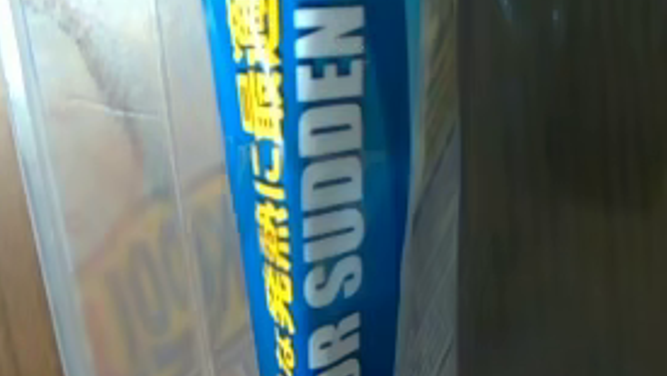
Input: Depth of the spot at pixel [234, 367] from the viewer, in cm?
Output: About 23.3 cm.
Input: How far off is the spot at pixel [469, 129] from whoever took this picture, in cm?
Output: The depth is 19.0 cm.
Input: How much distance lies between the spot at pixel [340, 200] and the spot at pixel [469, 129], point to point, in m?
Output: 0.128 m
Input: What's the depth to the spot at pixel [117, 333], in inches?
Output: Its depth is about 9.6 in.
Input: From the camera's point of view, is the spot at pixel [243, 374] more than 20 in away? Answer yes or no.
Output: No.
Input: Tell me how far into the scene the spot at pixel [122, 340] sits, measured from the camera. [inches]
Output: I'd say 9.6 in.
